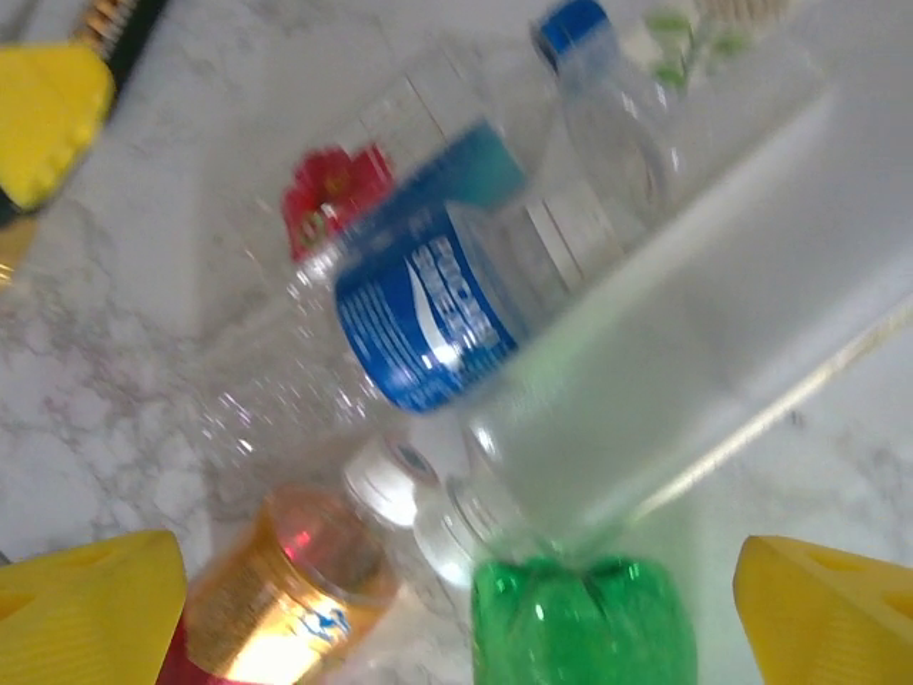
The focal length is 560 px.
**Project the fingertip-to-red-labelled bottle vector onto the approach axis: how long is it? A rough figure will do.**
The forward distance from the fingertips along the approach axis to the red-labelled bottle is 5cm.

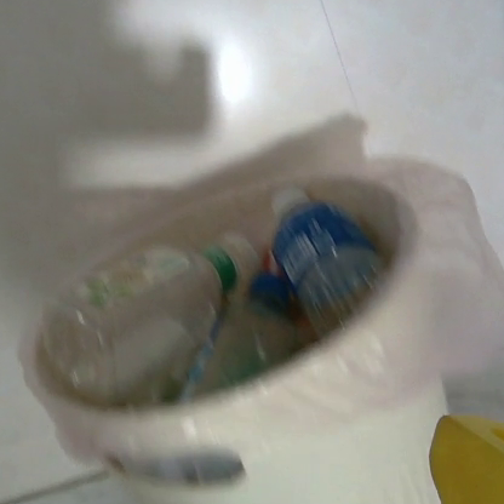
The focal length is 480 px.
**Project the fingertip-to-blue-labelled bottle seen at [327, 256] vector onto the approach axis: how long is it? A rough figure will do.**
The forward distance from the fingertips along the approach axis to the blue-labelled bottle seen at [327, 256] is 22cm.

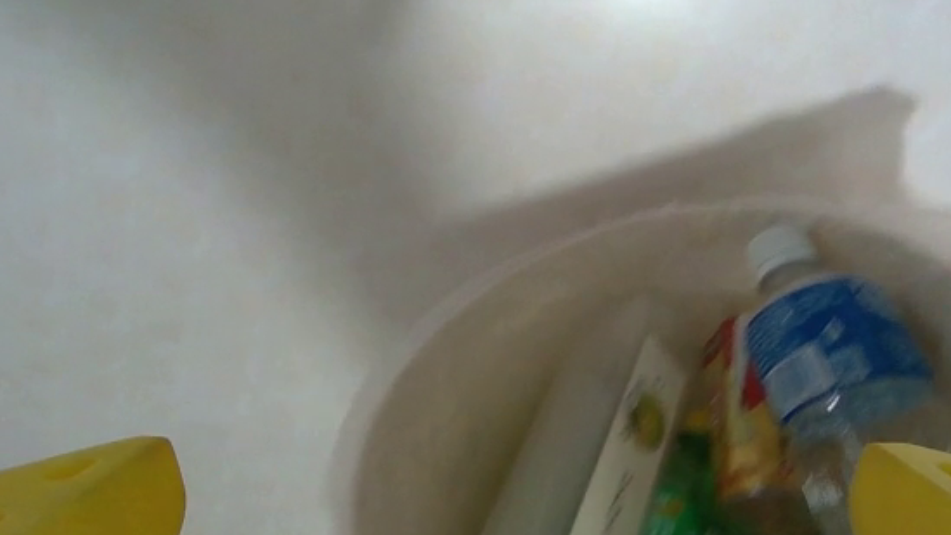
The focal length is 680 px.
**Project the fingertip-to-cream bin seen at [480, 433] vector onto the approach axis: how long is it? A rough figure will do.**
The forward distance from the fingertips along the approach axis to the cream bin seen at [480, 433] is 22cm.

